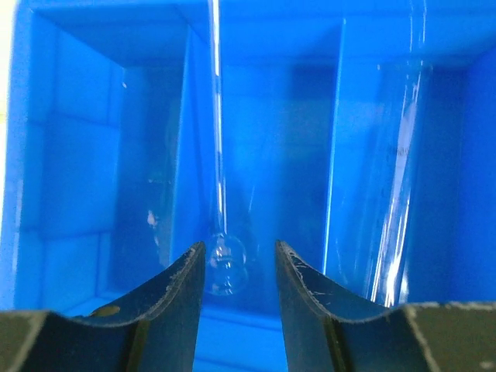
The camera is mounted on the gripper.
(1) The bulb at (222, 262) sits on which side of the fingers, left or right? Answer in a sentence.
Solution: To reach the bulb at (222, 262), the hand has to go left.
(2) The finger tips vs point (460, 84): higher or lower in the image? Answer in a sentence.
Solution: In the image, the finger tips appear lower than point (460, 84).
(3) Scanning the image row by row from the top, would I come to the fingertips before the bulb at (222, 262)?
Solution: Yes.
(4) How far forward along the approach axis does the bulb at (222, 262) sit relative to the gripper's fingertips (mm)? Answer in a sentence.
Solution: Moving straight along its axis, the tool tip reaches the level of the bulb at (222, 262) after 15 millimetres.
